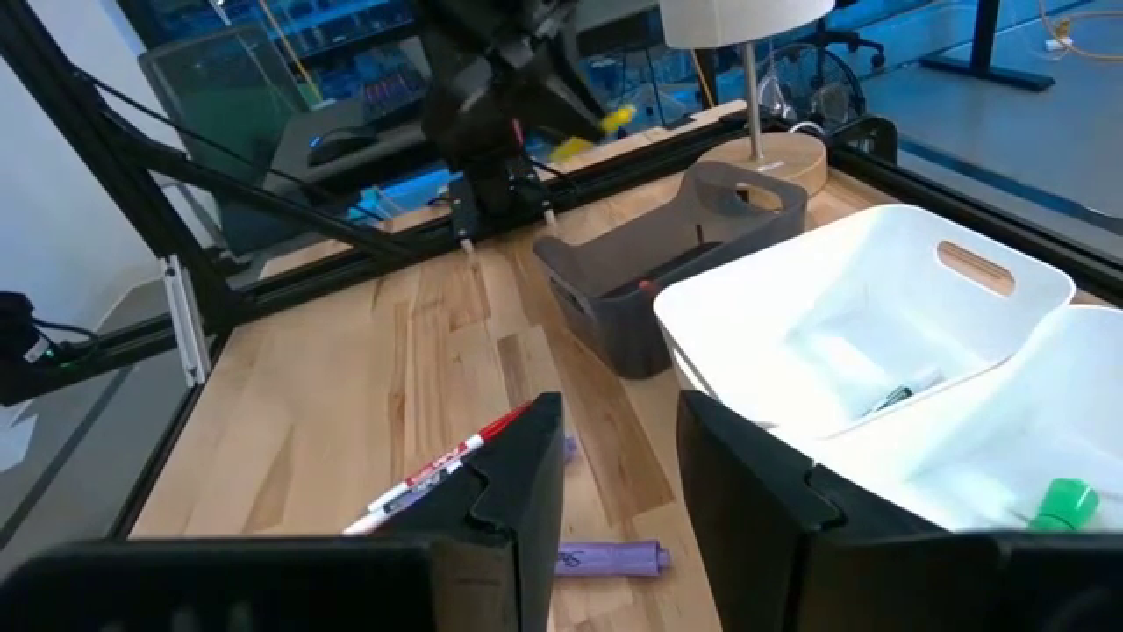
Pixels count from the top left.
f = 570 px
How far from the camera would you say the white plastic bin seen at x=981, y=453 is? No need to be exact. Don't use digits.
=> thirty-one centimetres
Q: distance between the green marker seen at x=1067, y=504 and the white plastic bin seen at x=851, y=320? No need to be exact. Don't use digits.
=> eighteen centimetres
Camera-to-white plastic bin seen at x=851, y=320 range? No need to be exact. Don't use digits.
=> forty-two centimetres
